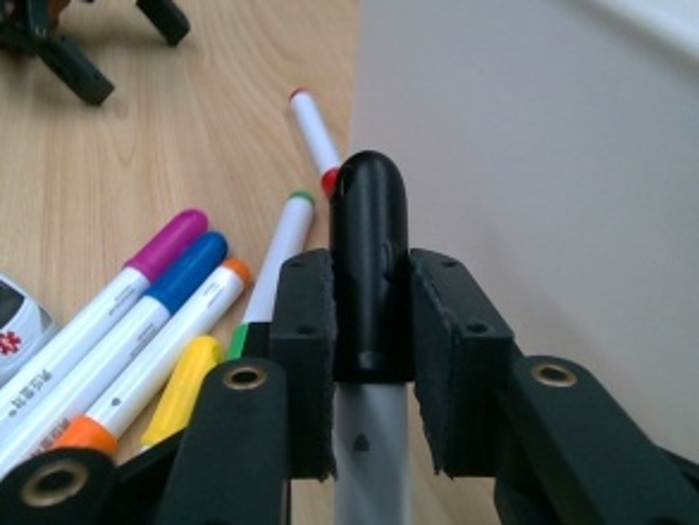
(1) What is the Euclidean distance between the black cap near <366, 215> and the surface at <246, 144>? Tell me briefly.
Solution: roughly 21.4 cm
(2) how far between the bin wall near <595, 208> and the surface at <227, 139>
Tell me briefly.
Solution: roughly 23.5 cm
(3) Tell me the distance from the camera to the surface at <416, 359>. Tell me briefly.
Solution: 9.4 cm, roughly.
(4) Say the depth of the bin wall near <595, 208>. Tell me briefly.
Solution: 12.2 cm, roughly.
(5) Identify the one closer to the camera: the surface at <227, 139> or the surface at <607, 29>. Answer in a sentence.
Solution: The surface at <607, 29> is closest.
